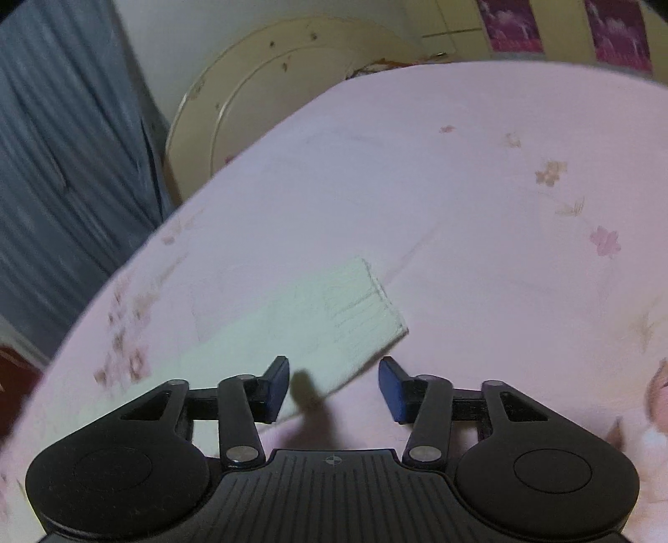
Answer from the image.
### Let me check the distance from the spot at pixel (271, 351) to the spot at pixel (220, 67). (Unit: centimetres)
159.7

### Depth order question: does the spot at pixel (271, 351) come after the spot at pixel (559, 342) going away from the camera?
Yes.

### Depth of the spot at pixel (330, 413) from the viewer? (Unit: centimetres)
12.2

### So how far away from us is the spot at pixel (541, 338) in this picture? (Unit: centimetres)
9.5

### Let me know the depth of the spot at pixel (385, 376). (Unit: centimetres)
11.1

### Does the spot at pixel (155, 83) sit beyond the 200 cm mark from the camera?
No.

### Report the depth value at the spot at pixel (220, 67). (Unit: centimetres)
116.7

